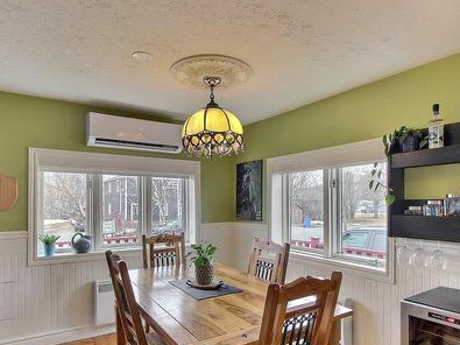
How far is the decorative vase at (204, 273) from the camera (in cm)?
222.1
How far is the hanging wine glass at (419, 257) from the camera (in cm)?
216.6
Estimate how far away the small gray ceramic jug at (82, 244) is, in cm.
316.3
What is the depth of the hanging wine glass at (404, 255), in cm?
226.0
